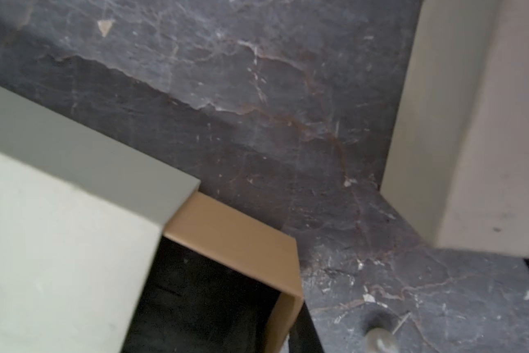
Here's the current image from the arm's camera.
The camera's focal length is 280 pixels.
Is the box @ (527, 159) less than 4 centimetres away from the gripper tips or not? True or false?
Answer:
false
